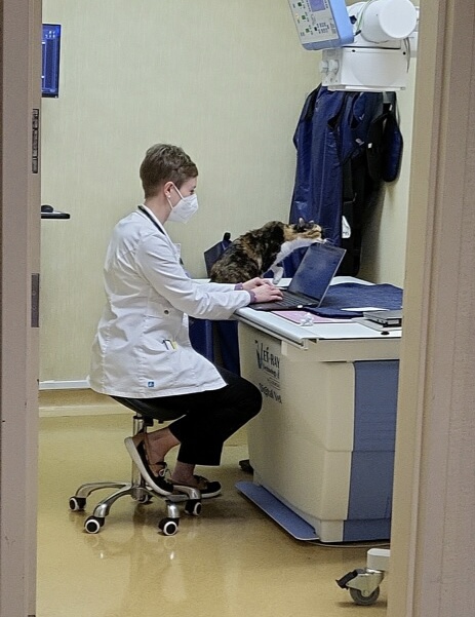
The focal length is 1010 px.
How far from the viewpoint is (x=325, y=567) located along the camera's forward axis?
10.5 ft

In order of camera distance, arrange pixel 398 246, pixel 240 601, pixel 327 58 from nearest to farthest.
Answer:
pixel 240 601 → pixel 327 58 → pixel 398 246

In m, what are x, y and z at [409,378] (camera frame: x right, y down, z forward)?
(0.35, 0.14, 2.06)

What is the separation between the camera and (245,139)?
492 centimetres

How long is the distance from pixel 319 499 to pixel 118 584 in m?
0.71

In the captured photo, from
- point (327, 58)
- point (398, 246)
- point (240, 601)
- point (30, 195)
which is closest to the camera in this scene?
point (30, 195)

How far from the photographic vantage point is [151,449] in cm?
362

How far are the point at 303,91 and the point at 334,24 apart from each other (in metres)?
1.43

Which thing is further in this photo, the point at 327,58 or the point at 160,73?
the point at 160,73

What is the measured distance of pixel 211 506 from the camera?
12.3 feet

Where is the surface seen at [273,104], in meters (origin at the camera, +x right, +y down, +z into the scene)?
(0.17, -0.99, 4.92)

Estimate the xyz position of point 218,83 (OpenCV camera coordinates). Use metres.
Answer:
(-0.09, -1.07, 4.83)

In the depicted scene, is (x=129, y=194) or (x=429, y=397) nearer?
(x=429, y=397)

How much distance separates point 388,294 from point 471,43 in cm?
197

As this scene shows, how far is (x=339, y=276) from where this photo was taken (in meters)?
4.51

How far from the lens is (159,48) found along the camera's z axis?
473cm

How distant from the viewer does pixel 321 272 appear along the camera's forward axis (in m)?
3.56

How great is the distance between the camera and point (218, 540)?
3.42 m

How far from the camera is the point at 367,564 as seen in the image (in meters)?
2.88

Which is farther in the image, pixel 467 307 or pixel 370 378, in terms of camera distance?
pixel 370 378

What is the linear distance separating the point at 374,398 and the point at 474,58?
1502 millimetres

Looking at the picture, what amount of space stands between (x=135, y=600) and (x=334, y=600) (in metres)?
0.58

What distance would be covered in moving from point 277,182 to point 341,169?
1.90 feet
